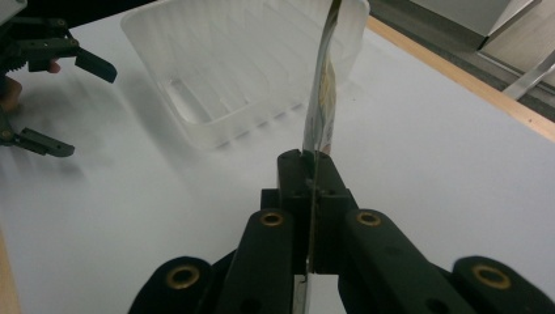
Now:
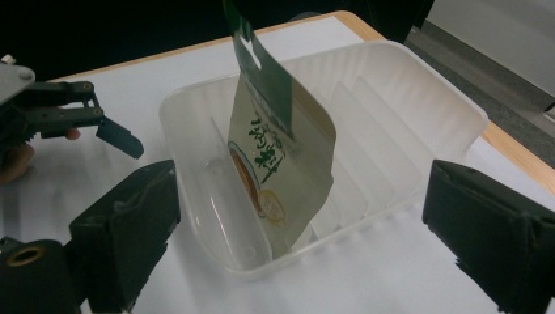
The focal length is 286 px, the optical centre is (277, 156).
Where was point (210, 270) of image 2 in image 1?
[182, 150]
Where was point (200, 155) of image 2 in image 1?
[162, 74]
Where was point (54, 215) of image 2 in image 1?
[48, 134]
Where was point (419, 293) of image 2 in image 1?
[340, 141]
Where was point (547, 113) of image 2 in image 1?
[480, 51]
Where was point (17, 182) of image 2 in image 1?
[10, 117]
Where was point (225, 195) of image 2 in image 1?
[188, 102]
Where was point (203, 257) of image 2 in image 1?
[176, 143]
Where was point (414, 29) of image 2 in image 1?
out of view
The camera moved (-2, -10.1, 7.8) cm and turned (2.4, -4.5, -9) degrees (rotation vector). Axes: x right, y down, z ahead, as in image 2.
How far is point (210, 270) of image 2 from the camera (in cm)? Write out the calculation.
Same point in image 1: (182, 150)
Lens distortion: small
Without the rotation = (182, 150) rotated by (-2.4, 4.5, 9) degrees = (207, 149)
Shift in y = 149 - 270 = -121 px
Pixels from centre = 149 - 156 = -7 px
Depth = (focal length * move down - pixels from centre * move ahead) / shift = (286 * (-10.1) - (-7) * 7.8) / (-121) = (-2888.6 - (-54.6)) / (-121) = -2834 / (-121) = 23.4 cm
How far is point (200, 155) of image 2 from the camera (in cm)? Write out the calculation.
Same point in image 1: (162, 74)
Lens distortion: small
Without the rotation = (162, 74) rotated by (-2.4, 4.5, 9) degrees = (201, 74)
Shift in y = 74 - 155 = -81 px
Pixels from centre = 74 - 156 = -82 px
Depth = (focal length * move down - pixels from centre * move ahead) / shift = (286 * (-10.1) - (-82) * 7.8) / (-81) = (-2888.6 - (-639.6)) / (-81) = -2249 / (-81) = 27.8 cm
